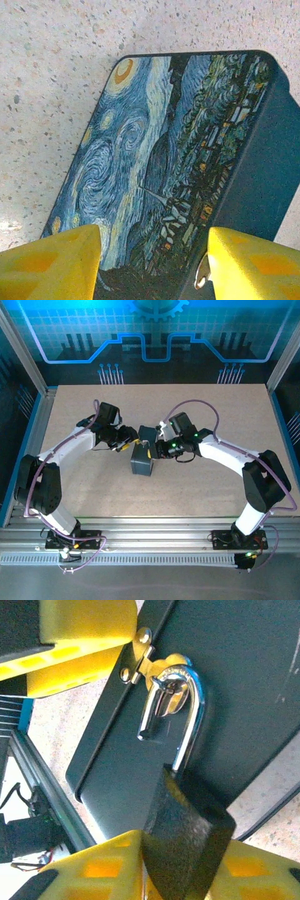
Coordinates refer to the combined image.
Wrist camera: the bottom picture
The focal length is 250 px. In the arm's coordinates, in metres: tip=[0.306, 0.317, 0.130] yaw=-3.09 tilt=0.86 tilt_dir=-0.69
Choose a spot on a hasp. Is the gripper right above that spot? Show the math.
Hasp: pixel (137, 656)
Spot straight below the gripper: (276, 807)
Offset right in the image ≈ -0.005 m
Offset up in the image ≈ 0.071 m
Image right, in the arm's axes = (cos(yaw), sin(yaw)) = (cos(-3.09), sin(-3.09)) = (-0.999, -0.052)
Image up, in the arm's axes = (-sin(yaw), cos(yaw)) = (0.052, -0.999)
Move = offset right × image right + offset up × image up = -0.005 × (-0.999, -0.052) + 0.071 × (0.052, -0.999) = (0.009, -0.071) m
Target = tip + move = (0.306, 0.317) + (0.009, -0.071) = (0.315, 0.246) m
Distance to move = √(0.009² + (-0.071)²) = 0.072 m
Lined up (within 0.02 m)? 0.072 ≥ 0.02, so no
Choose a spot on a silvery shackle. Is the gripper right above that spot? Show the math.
Silvery shackle: pixel (194, 718)
Spot straight below the gripper: (276, 807)
Offset right in the image ≈ 0.020 m, after correcting for the viewing angle (in raw pixels, the point is left of the landing spot)
Offset up in the image ≈ 0.043 m
Image right, in the arm's axes = (cos(yaw), sin(yaw)) = (cos(-3.09), sin(-3.09)) = (-0.999, -0.052)
Image up, in the arm's axes = (-sin(yaw), cos(yaw)) = (0.052, -0.999)
Move = offset right × image right + offset up × image up = 0.020 × (-0.999, -0.052) + 0.043 × (0.052, -0.999) = (-0.018, -0.044) m
Target = tip + move = (0.306, 0.317) + (-0.018, -0.044) = (0.288, 0.273) m
Distance to move = √((-0.018)² + (-0.044)²) = 0.048 m
Lined up (within 0.02 m)? 0.048 ≥ 0.02, so no
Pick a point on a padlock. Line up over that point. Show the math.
Padlock: pixel (183, 828)
Spot straight below the gripper: (276, 807)
Offset right in the image ≈ 0.024 m, after correcting for the viewing angle (in raw pixels, the point is left of the landing spot)
Offset up in the image ≈ 0.013 m, after correcting for the viewing angle (in raw pixels, the point is below the landing spot)
Image right, in the arm's axes = (cos(yaw), sin(yaw)) = (cos(-3.09), sin(-3.09)) = (-0.999, -0.052)
Image up, in the arm's axes = (-sin(yaw), cos(yaw)) = (0.052, -0.999)
Move = offset right × image right + offset up × image up = 0.024 × (-0.999, -0.052) + 0.013 × (0.052, -0.999) = (-0.023, -0.014) m
Target = tip + move = (0.306, 0.317) + (-0.023, -0.014) = (0.283, 0.303) m
Distance to move = √((-0.023)² + (-0.014)²) = 0.027 m
Already lined up (within 0.02 m)? 0.027 ≥ 0.02, so no
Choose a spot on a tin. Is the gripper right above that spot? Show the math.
Tin: pixel (249, 694)
Spot straight below the gripper: (276, 807)
Offset right in the image ≈ 0.036 m, after correcting for the viewing angle (in raw pixels, the point is left of the landing spot)
Offset up in the image ≈ 0.048 m
Image right, in the arm's axes = (cos(yaw), sin(yaw)) = (cos(-3.09), sin(-3.09)) = (-0.999, -0.052)
Image up, in the arm's axes = (-sin(yaw), cos(yaw)) = (0.052, -0.999)
Move = offset right × image right + offset up × image up = 0.036 × (-0.999, -0.052) + 0.048 × (0.052, -0.999) = (-0.033, -0.050) m
Target = tip + move = (0.306, 0.317) + (-0.033, -0.050) = (0.273, 0.267) m
Distance to move = √((-0.033)² + (-0.050)²) = 0.060 m
Lined up (within 0.02 m)? 0.060 ≥ 0.02, so no
